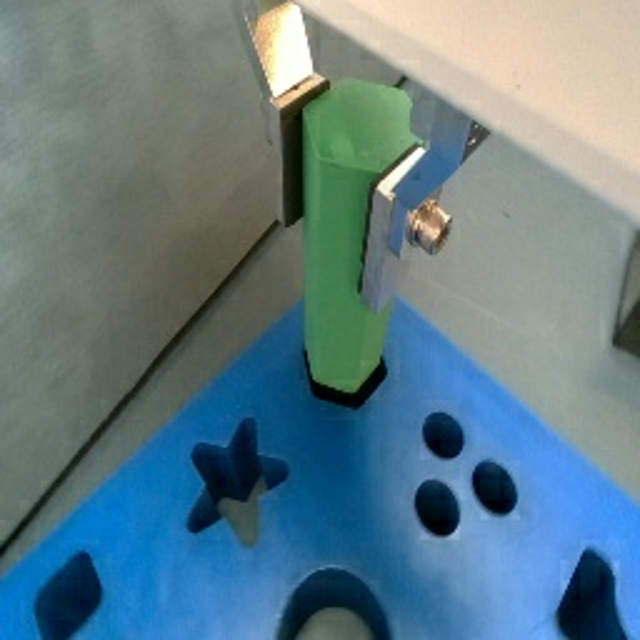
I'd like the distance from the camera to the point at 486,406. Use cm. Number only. 18.7
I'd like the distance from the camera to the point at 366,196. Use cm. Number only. 12.5
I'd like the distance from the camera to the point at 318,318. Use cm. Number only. 17.3
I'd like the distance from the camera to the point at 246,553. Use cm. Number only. 15.9
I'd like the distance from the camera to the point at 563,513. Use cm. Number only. 16.0
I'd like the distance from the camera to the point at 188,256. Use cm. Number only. 28.5
